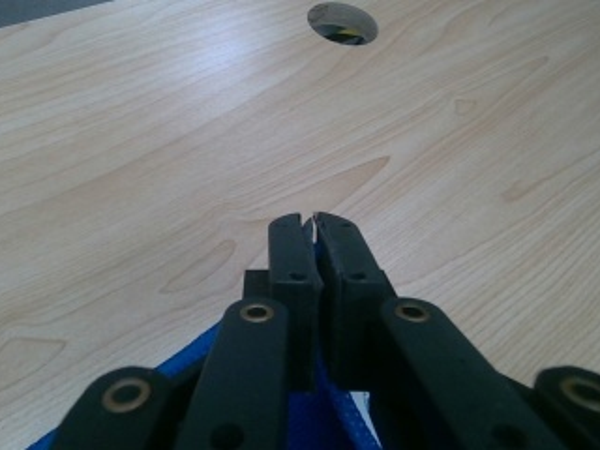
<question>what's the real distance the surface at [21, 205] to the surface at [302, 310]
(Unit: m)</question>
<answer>Approx. 0.145 meters</answer>
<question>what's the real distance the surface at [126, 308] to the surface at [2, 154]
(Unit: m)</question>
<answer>Approx. 0.097 meters</answer>
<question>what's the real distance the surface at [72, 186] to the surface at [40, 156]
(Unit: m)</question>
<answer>Approx. 0.024 meters</answer>
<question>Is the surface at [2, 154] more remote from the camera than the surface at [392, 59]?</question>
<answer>No</answer>
